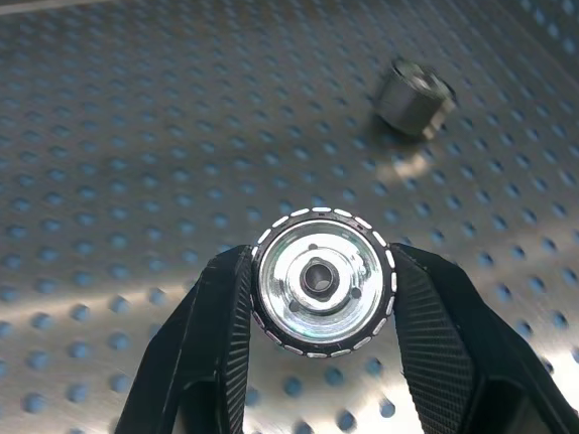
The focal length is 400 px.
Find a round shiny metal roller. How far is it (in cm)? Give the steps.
Pixel: (324, 288)
Edge pixels: (324, 207), (324, 356)
Size in pixels = 356 - 207 = 149 px
Real size ≈ 3.6 cm
Depth = focal length * real size / size in pixels = 400 * 3.6 / 149 = 9.7 cm
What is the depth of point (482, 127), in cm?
23.4
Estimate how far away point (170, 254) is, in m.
0.191
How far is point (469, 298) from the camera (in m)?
0.071
